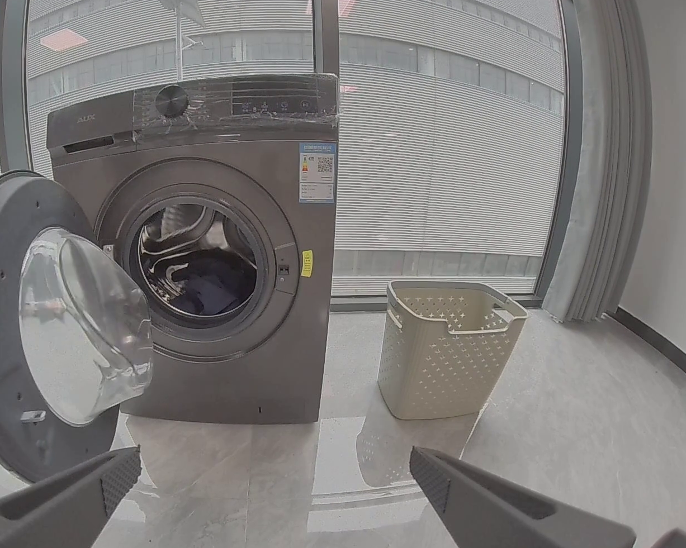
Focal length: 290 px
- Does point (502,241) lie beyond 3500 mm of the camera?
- No
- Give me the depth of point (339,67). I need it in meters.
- 1.069 m
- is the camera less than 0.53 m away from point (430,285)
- No
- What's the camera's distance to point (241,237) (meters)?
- 0.591 m
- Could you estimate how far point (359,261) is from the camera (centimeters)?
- 143.7 cm
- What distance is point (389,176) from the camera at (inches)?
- 51.5 in
